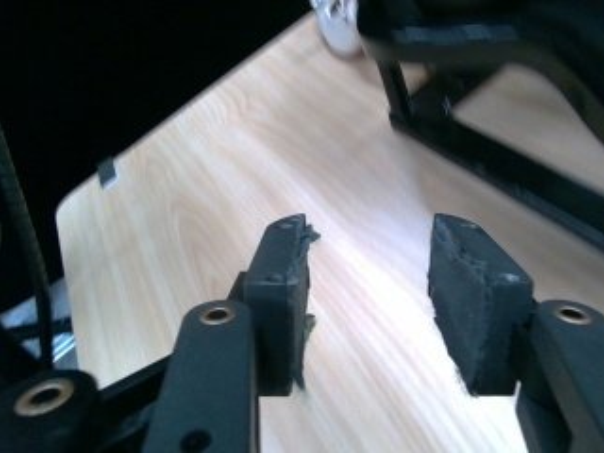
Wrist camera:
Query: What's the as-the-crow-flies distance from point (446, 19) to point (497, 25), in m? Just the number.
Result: 0.027
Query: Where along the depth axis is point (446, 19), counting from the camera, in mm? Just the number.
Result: 203
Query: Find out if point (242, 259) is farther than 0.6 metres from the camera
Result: no
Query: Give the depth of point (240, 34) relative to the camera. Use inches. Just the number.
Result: 42.7
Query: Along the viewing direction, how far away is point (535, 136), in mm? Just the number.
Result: 273
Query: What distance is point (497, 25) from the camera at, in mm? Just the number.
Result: 186
